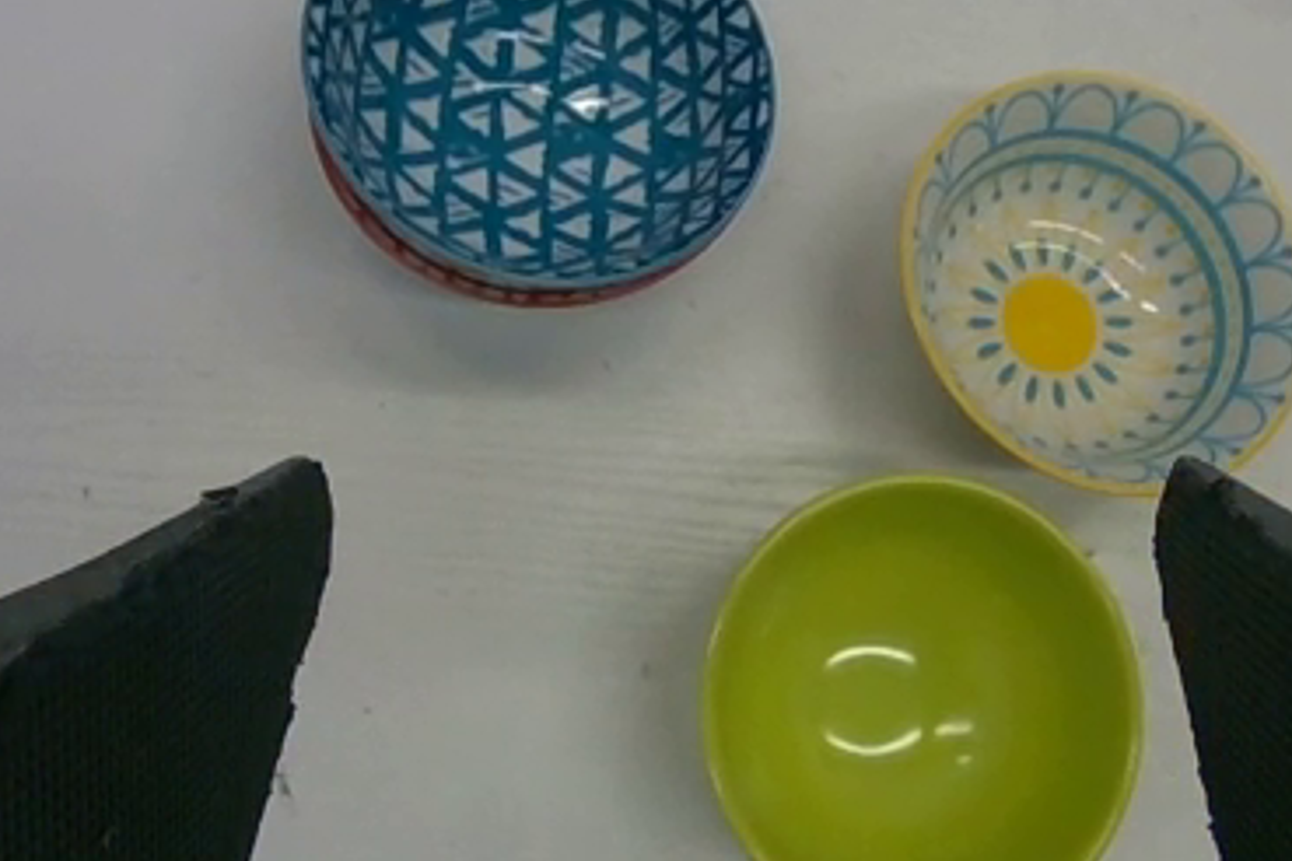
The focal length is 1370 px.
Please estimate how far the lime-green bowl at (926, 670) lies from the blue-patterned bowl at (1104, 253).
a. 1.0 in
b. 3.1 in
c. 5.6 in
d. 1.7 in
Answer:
c
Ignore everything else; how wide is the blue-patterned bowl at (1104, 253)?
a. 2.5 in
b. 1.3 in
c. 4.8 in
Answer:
c
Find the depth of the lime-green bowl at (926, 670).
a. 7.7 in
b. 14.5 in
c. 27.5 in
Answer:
b
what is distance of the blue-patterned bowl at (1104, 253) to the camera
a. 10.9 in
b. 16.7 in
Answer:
b
